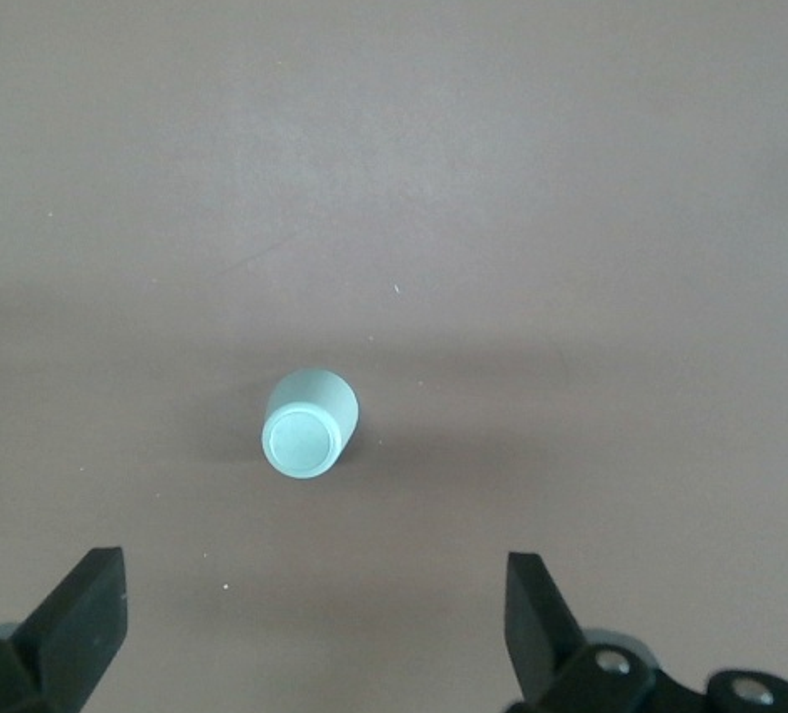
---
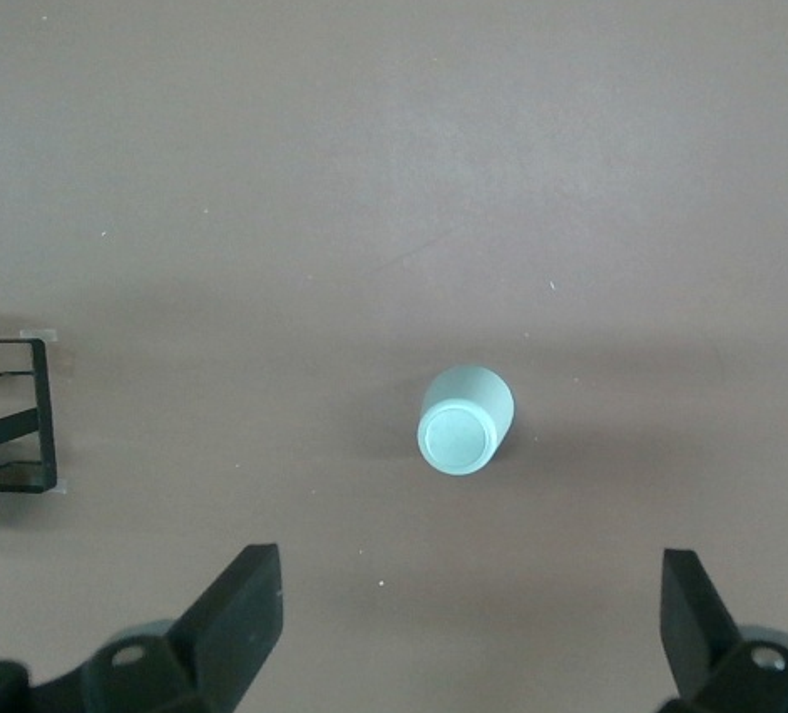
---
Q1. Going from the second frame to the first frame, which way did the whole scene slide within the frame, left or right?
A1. left

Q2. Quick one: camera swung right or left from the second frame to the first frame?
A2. right

